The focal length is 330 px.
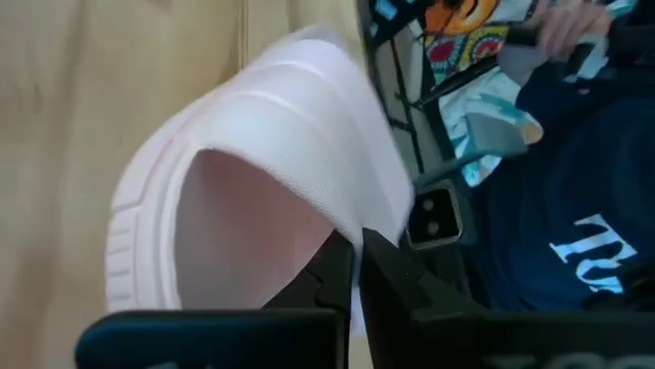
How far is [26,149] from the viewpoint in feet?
0.438

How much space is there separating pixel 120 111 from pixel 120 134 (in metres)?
0.013

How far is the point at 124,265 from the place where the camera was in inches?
3.77

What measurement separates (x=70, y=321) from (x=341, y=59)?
0.485 ft

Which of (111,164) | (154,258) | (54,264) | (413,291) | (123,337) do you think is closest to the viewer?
(123,337)

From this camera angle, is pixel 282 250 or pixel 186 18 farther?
pixel 186 18

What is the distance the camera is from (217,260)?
124 millimetres

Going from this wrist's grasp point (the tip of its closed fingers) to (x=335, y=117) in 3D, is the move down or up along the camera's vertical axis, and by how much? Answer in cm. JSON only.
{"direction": "up", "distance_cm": 4.4}

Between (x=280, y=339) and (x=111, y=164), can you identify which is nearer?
(x=280, y=339)

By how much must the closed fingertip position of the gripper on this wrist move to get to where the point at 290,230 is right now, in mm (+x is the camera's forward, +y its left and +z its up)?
(33, 27, 1)

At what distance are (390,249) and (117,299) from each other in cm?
8.0

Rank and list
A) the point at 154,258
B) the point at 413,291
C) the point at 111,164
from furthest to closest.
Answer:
the point at 111,164 → the point at 154,258 → the point at 413,291

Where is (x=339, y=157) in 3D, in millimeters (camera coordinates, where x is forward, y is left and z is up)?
(111, -3, 10)

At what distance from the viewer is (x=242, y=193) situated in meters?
0.134

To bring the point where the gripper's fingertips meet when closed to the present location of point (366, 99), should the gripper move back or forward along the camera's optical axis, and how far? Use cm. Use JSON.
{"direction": "forward", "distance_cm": 3.2}

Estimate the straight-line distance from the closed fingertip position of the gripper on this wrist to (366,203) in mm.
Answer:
17

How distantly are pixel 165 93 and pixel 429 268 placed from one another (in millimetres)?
216

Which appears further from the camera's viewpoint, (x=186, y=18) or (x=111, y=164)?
(x=186, y=18)

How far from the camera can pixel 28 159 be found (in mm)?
133

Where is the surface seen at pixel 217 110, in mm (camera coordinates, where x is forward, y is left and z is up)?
(102, 35, 24)

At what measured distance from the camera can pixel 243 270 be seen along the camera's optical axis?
132 mm

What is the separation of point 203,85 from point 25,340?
147mm

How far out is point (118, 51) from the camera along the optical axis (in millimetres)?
173

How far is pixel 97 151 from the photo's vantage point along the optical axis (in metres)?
0.151

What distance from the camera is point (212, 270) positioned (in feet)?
0.397

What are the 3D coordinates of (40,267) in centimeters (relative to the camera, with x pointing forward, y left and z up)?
(12.4, 11.0, -3.0)
